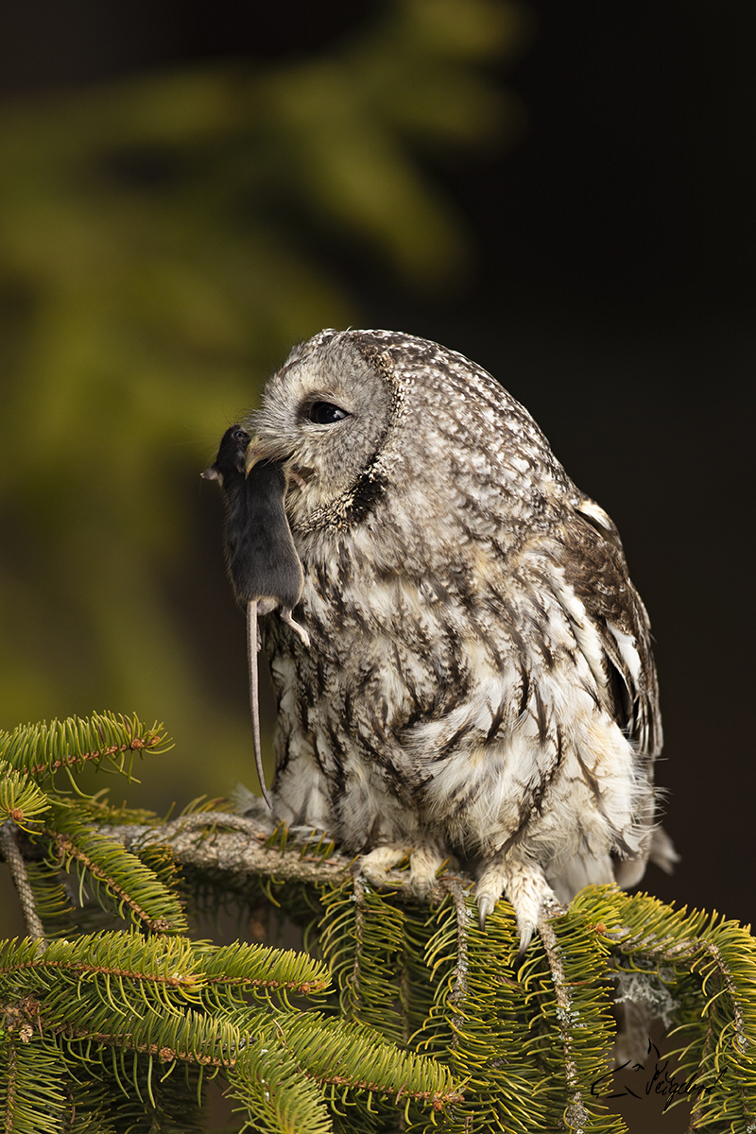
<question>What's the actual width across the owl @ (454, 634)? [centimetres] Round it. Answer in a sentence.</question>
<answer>The owl @ (454, 634) is roughly 17 centimetres across.</answer>
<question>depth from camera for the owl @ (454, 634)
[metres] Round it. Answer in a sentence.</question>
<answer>Measured from the camera, the owl @ (454, 634) is 0.66 metres away.</answer>
